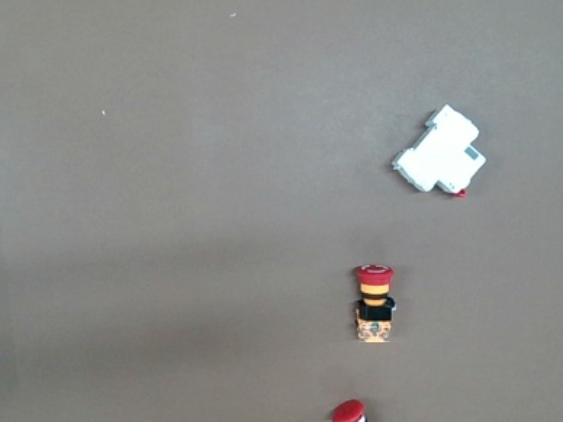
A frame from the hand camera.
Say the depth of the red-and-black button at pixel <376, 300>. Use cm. approx. 57.4 cm
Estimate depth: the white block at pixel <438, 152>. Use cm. approx. 55.7 cm
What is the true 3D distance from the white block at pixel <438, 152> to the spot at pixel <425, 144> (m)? approx. 0.015 m
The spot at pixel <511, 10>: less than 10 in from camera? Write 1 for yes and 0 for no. 0
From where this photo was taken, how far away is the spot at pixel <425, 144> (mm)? approx. 556 mm
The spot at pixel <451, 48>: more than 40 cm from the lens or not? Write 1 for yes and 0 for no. 1
